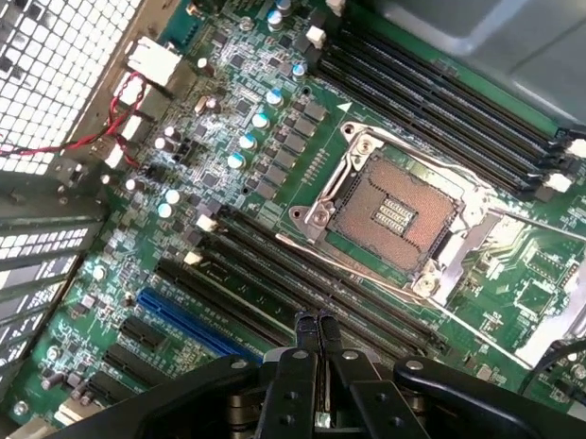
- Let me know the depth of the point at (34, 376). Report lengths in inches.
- Around 9 inches.
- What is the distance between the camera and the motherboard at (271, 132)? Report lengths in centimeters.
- It's about 21 centimeters away.
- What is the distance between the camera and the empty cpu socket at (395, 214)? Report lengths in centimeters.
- 21 centimeters or so.
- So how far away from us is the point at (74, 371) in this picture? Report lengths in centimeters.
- About 23 centimeters.
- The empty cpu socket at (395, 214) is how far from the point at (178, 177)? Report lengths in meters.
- Just about 0.13 meters.
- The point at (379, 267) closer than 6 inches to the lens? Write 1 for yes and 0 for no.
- 0
